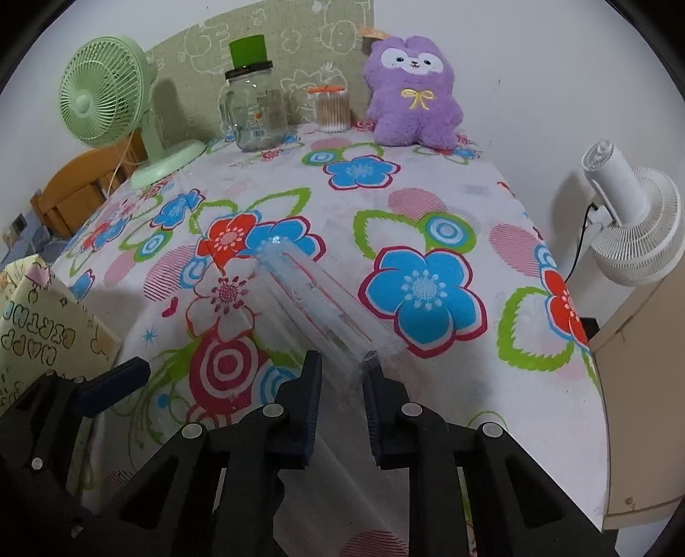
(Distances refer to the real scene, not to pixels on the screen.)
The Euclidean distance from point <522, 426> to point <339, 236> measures 6.9 in.
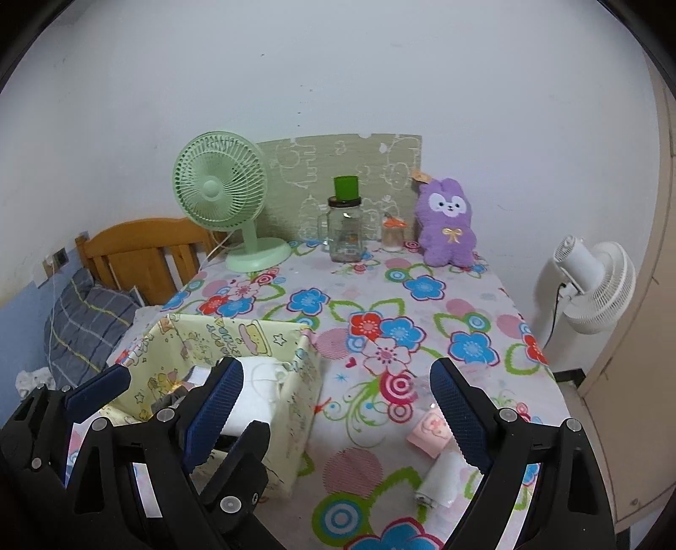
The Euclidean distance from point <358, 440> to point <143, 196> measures 38.1 in.
